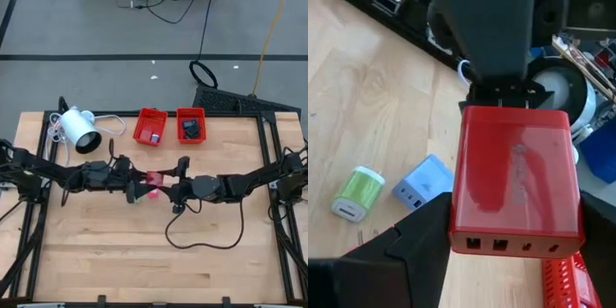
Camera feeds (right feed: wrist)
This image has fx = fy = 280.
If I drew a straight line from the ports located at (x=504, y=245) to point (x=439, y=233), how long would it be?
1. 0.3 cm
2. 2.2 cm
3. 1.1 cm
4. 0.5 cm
2. 2.2 cm
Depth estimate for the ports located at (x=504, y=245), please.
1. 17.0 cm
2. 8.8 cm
2. 8.8 cm
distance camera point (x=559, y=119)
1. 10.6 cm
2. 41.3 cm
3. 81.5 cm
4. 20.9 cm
1. 10.6 cm
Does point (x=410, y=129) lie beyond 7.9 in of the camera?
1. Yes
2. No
1. Yes
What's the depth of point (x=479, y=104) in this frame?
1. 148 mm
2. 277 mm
1. 148 mm
